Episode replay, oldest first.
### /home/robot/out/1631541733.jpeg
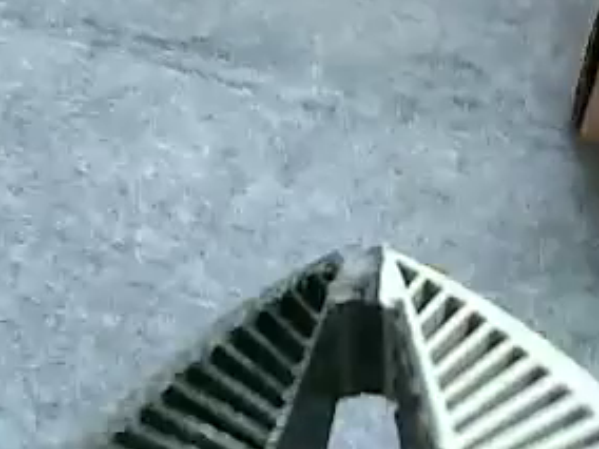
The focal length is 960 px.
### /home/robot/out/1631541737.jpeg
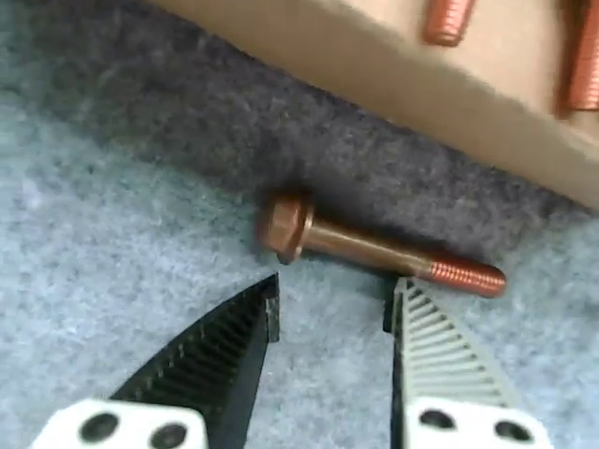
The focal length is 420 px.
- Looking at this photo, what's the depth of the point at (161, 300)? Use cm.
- Roughly 11.2 centimetres.
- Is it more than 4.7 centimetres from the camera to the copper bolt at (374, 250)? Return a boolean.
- True
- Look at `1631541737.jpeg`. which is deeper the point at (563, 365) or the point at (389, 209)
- The point at (563, 365).
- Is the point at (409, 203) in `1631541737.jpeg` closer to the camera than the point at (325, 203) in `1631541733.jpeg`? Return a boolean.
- True
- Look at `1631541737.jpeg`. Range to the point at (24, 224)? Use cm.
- Roughly 10.3 centimetres.
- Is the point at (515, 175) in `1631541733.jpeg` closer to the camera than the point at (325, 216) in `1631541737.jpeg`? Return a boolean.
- False
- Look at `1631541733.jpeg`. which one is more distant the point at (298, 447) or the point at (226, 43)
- The point at (226, 43).
